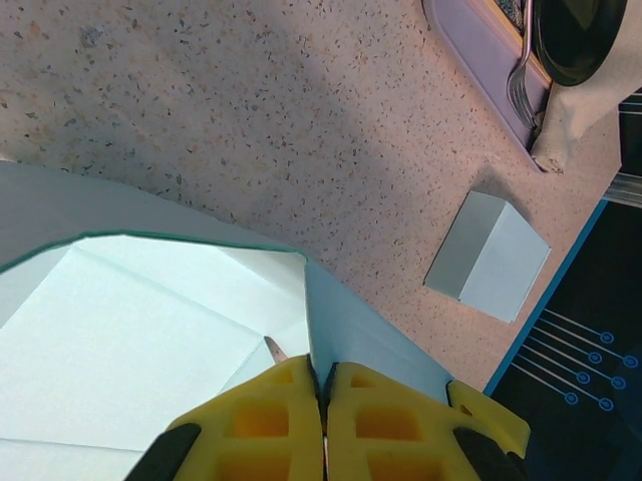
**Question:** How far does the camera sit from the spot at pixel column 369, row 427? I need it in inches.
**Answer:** 2.7 inches

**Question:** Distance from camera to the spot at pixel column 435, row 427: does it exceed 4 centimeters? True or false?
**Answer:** True

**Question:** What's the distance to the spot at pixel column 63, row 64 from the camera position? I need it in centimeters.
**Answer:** 16.1 centimeters

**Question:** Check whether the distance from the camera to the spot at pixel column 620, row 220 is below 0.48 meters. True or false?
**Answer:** False

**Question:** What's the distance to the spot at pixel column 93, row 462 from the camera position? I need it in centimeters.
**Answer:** 23.0 centimeters

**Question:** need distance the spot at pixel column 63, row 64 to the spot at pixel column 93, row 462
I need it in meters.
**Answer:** 0.219 meters

